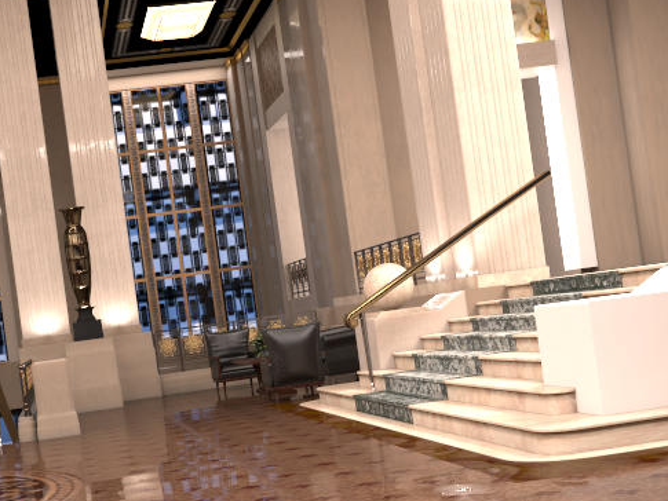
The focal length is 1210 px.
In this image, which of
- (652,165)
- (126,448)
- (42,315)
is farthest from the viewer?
(652,165)

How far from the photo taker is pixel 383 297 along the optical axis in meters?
12.2

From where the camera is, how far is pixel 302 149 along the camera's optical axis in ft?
66.5

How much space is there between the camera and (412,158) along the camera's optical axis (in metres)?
13.9

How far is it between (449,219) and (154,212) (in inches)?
527

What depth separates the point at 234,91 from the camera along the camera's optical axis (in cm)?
2520

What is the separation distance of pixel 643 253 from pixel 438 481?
45.4 feet

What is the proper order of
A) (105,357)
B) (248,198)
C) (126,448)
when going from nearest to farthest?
(126,448) < (105,357) < (248,198)

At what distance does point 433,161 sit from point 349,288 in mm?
5263

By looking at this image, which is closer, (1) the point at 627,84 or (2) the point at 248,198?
(1) the point at 627,84

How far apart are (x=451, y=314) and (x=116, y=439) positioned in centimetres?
349

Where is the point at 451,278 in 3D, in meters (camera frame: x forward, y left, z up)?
(13.24, -1.24, -0.31)

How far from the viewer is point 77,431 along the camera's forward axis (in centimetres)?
1232

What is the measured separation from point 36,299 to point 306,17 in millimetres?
5918

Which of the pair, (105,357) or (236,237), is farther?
(236,237)

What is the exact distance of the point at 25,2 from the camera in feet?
58.3

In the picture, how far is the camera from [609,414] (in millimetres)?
7189

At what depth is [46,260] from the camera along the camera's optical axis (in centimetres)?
1756

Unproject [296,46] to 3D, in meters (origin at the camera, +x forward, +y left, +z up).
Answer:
(19.06, 0.60, 3.17)

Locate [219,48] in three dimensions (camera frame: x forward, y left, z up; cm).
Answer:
(2493, 235, 412)

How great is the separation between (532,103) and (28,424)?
50.2 ft

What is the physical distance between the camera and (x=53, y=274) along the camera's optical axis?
17.6 m

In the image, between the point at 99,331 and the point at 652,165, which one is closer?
the point at 99,331
